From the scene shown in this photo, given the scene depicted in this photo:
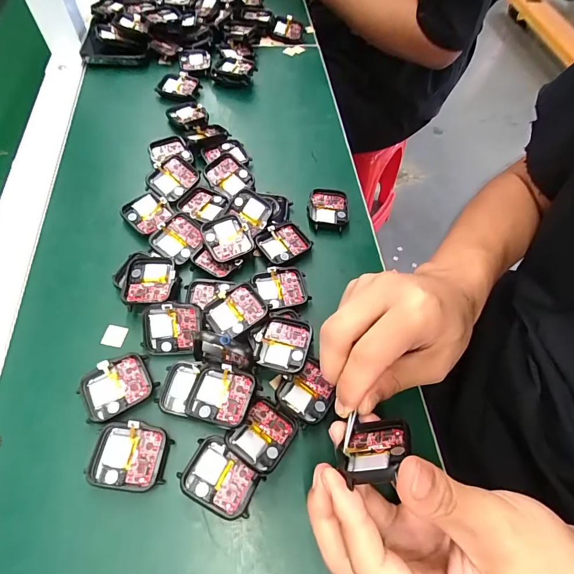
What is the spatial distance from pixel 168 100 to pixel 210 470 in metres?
0.385

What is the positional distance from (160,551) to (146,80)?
0.464 m

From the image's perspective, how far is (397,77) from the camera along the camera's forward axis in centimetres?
64.1

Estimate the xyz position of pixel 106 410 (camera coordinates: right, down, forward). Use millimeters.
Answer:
(-120, 82, 240)

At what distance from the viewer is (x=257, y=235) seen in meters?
0.313

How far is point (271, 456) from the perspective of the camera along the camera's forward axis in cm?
22.5

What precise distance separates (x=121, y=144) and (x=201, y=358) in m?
0.273

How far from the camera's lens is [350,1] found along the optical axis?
1.900 feet

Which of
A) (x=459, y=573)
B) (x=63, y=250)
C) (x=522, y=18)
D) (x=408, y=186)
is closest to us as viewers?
(x=459, y=573)

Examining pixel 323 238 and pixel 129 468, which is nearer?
pixel 129 468

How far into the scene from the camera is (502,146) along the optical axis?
1.528 meters

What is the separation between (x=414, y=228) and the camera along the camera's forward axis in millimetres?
1303

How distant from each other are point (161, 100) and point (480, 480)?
1.736 ft

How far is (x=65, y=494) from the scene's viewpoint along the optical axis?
0.221 meters

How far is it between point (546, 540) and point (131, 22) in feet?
1.949

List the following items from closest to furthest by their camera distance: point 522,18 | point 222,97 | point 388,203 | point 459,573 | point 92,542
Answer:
point 459,573, point 92,542, point 222,97, point 388,203, point 522,18

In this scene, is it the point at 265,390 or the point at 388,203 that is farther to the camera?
the point at 388,203

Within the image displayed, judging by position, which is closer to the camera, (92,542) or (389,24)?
(92,542)

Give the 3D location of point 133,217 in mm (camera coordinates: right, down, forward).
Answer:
(-135, -61, 316)

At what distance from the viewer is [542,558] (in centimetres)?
16.0

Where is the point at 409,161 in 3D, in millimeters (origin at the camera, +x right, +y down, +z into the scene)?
(502, -514, 1467)

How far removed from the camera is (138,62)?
1.438 ft

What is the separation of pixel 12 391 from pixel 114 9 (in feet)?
1.578
